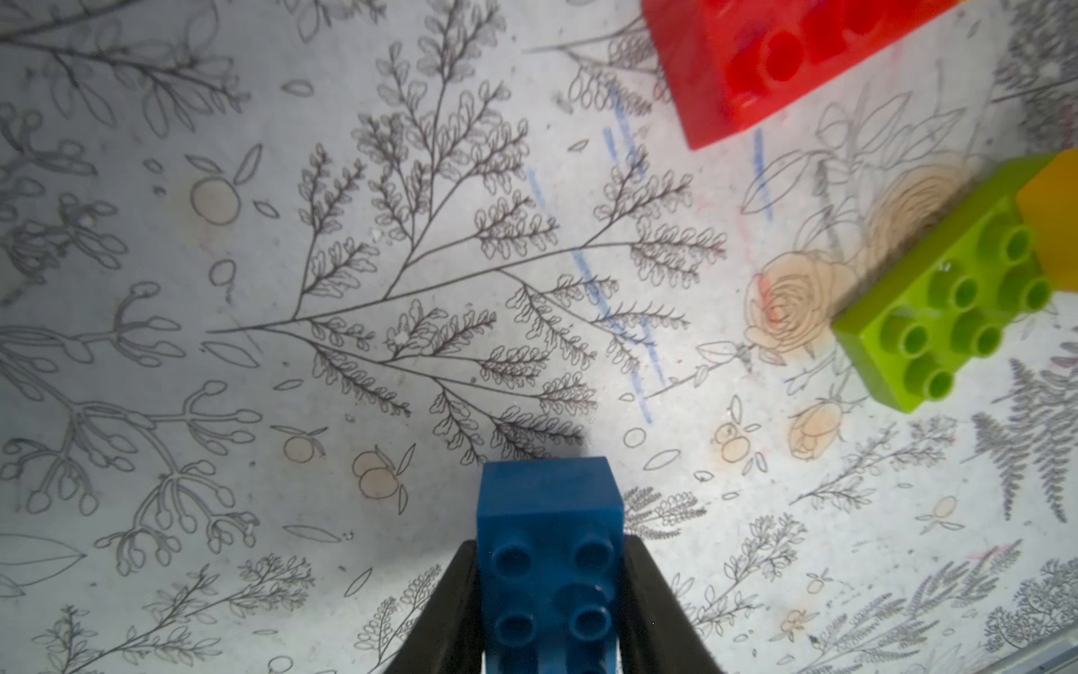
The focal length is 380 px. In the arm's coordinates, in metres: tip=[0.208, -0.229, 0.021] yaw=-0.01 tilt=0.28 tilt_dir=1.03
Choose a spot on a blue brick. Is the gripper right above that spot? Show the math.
Blue brick: pixel (548, 506)
Where the gripper would land: (546, 554)
Offset right in the picture ~ -0.001 m
Offset up in the picture ~ 0.020 m
Picture right, in the arm's axes = (cos(yaw), sin(yaw)) = (cos(-0.01), sin(-0.01)) = (1.000, -0.010)
Picture up, in the arm's axes = (-sin(yaw), cos(yaw)) = (0.010, 1.000)
Move = offset right * picture right + offset up * picture up = -0.001 * (1.000, -0.010) + 0.020 * (0.010, 1.000) = (-0.001, 0.020) m
Target = tip + move = (0.208, -0.229) + (-0.001, 0.020) = (0.207, -0.209) m
Length of the move = sqrt((-0.001)**2 + 0.020**2) = 0.02002 m
Lined up (within 0.02 m)? 0.02002 >= 0.02, so no
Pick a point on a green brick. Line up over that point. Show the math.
Green brick: pixel (944, 304)
Where the gripper would land: (546, 554)
Offset right in the picture ~ 0.101 m
Offset up in the picture ~ 0.056 m
Picture right, in the arm's axes = (cos(yaw), sin(yaw)) = (cos(-0.01), sin(-0.01)) = (1.000, -0.010)
Picture up, in the arm's axes = (-sin(yaw), cos(yaw)) = (0.010, 1.000)
Move = offset right * picture right + offset up * picture up = 0.101 * (1.000, -0.010) + 0.056 * (0.010, 1.000) = (0.102, 0.055) m
Target = tip + move = (0.208, -0.229) + (0.102, 0.055) = (0.310, -0.174) m
Length of the move = sqrt(0.102**2 + 0.055**2) = 0.116 m
Lined up before moving (within 0.02 m)? 0.116 >= 0.02, so no
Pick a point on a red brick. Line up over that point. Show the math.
Red brick: pixel (770, 57)
Where the gripper would land: (546, 554)
Offset right in the picture ~ 0.040 m
Offset up in the picture ~ 0.100 m
Picture right, in the arm's axes = (cos(yaw), sin(yaw)) = (cos(-0.01), sin(-0.01)) = (1.000, -0.010)
Picture up, in the arm's axes = (-sin(yaw), cos(yaw)) = (0.010, 1.000)
Move = offset right * picture right + offset up * picture up = 0.040 * (1.000, -0.010) + 0.100 * (0.010, 1.000) = (0.041, 0.100) m
Target = tip + move = (0.208, -0.229) + (0.041, 0.100) = (0.249, -0.129) m
Length of the move = sqrt(0.041**2 + 0.100**2) = 0.108 m
Lined up before moving (within 0.02 m)? 0.108 >= 0.02, so no
